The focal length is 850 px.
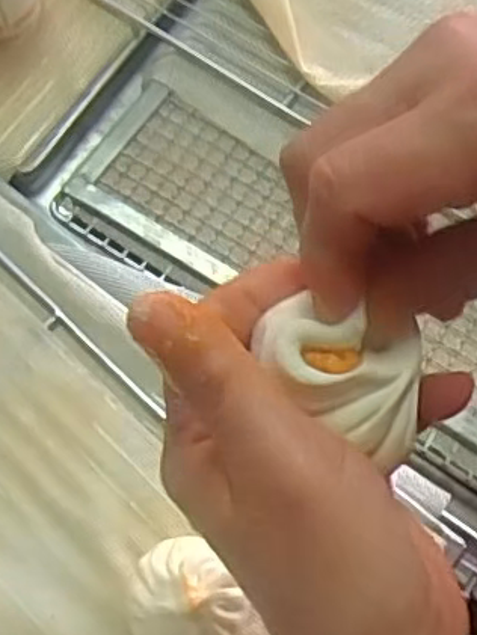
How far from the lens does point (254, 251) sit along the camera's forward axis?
51.0 cm

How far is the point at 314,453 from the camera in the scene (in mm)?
206

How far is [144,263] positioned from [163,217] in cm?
3.1

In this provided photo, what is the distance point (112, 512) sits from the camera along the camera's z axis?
16.95 inches

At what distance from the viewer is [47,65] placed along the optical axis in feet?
1.782

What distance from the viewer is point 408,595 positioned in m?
0.206

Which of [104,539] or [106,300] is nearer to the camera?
[104,539]

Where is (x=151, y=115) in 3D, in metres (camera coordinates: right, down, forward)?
(-0.056, -0.130, 0.541)

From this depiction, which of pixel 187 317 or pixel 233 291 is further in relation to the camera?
pixel 233 291

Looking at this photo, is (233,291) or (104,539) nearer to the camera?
(233,291)

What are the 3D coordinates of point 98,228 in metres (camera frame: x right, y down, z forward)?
(-0.085, -0.054, 0.514)

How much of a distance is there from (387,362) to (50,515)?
26.2 cm

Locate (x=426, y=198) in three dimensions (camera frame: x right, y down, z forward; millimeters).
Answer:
(42, -27, 190)

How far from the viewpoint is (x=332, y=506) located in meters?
0.202

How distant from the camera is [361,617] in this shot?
198 mm

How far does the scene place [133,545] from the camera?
423 millimetres

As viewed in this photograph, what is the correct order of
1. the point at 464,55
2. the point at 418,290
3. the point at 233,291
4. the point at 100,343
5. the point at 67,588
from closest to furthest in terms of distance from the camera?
1. the point at 464,55
2. the point at 418,290
3. the point at 233,291
4. the point at 67,588
5. the point at 100,343

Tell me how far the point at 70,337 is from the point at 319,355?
27.0 cm

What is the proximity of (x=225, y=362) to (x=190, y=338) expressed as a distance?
0.010 metres

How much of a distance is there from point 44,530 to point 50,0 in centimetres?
34.6

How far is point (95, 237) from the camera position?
513mm

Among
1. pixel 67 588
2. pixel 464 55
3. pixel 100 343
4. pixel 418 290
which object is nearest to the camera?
pixel 464 55

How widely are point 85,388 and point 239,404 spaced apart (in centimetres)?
26.3
